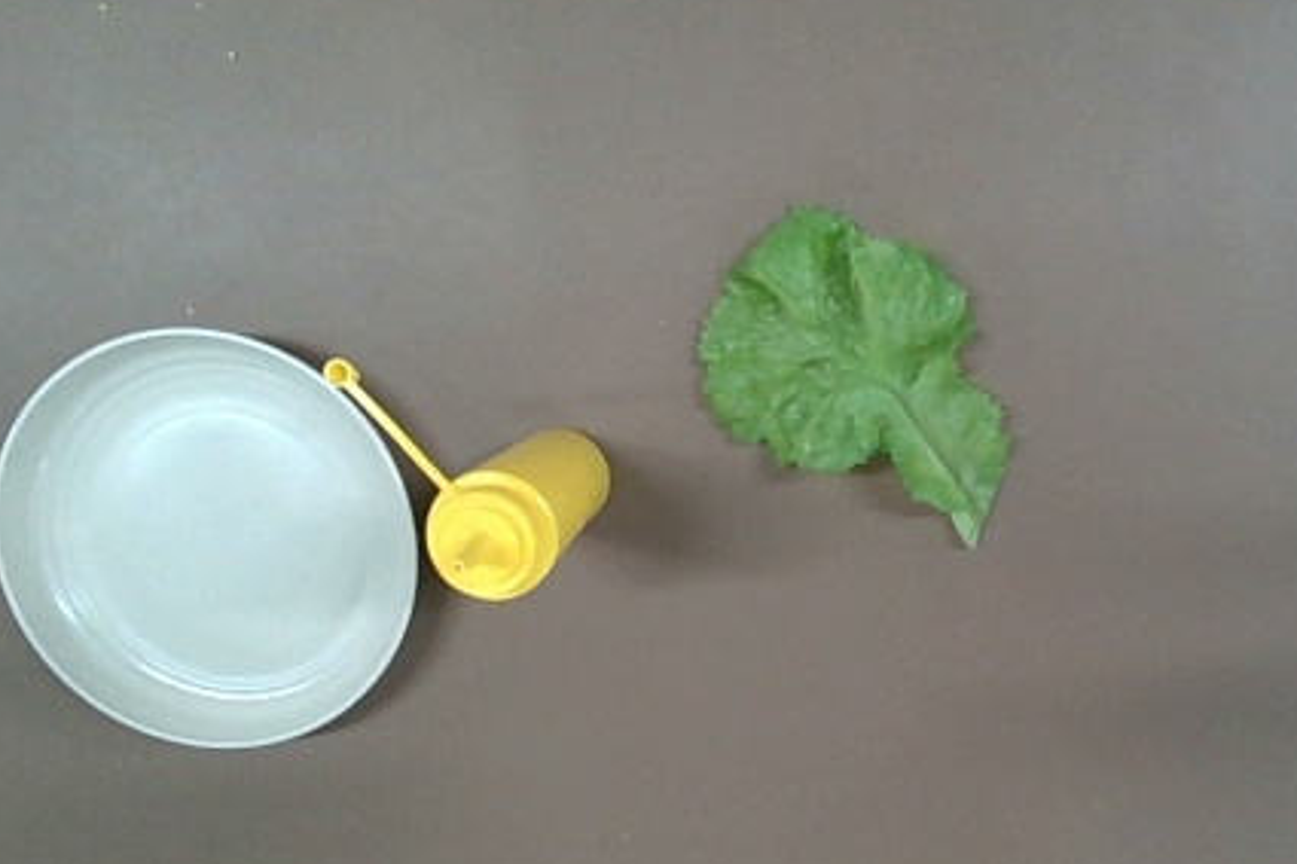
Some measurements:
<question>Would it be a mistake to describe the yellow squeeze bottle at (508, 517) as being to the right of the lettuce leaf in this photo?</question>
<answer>Yes.</answer>
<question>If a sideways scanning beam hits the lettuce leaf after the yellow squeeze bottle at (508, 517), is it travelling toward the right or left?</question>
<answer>Right.</answer>
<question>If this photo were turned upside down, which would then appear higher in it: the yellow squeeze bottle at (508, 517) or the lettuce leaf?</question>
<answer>The yellow squeeze bottle.</answer>
